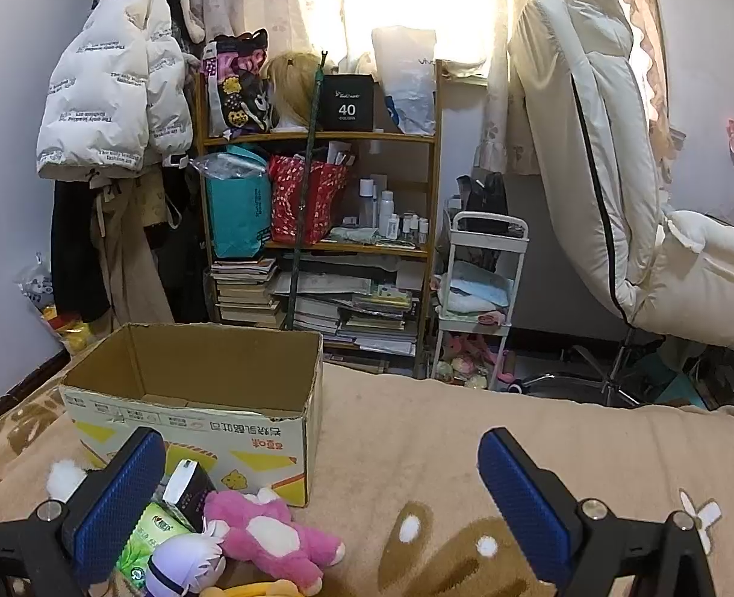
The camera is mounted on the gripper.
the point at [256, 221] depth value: 1025 millimetres
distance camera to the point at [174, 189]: 1095 millimetres
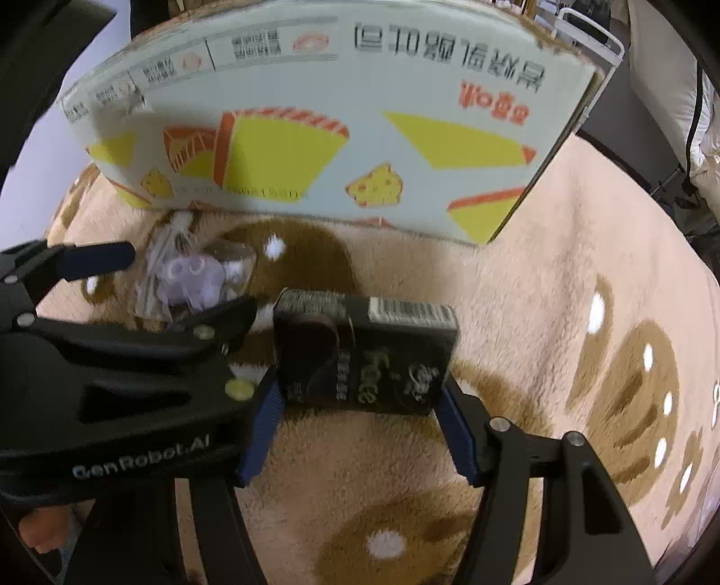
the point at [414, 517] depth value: 103 millimetres
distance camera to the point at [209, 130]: 87 millimetres
